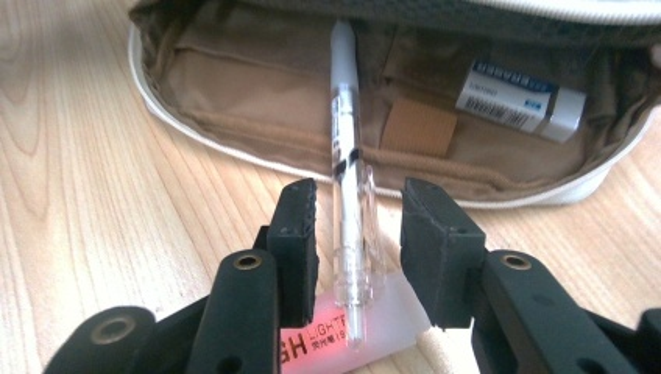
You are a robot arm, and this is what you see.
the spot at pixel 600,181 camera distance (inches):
4.7
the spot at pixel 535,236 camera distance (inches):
4.9
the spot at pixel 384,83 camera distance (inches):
5.8
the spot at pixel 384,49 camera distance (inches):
6.0
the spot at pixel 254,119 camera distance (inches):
5.9
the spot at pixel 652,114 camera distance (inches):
4.6
